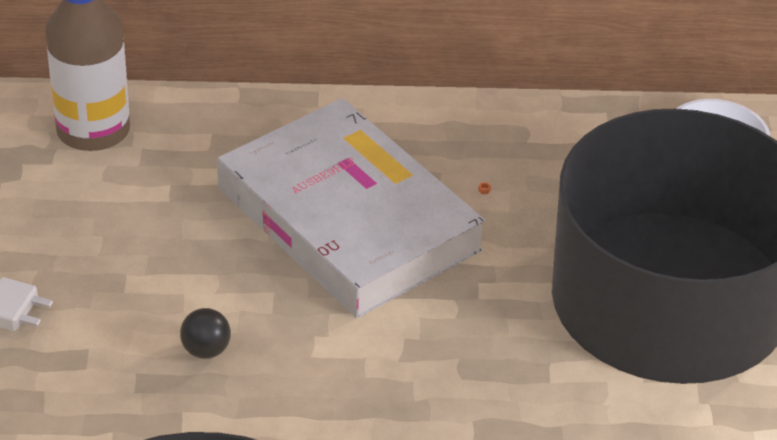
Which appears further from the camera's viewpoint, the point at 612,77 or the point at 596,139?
the point at 612,77

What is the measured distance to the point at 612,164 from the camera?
5.630 feet

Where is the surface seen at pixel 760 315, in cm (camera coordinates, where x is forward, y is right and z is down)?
(160.0, 28.5, 7.3)

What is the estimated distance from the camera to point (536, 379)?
1632mm

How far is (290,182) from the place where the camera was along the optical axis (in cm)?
174.0

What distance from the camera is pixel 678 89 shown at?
2271 millimetres

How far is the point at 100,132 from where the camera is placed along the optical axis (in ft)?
5.91

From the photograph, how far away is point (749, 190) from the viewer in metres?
1.72

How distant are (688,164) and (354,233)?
0.932 ft

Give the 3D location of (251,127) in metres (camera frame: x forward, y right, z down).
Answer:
(1.841, -0.121, -0.081)

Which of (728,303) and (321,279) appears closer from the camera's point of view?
(728,303)

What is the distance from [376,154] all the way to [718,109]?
0.31 meters

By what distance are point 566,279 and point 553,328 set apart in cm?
5.3

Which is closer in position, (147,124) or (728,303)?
(728,303)

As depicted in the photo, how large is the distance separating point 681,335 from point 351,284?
0.26m

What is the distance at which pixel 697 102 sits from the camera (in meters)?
1.84

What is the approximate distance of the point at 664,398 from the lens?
1621 mm
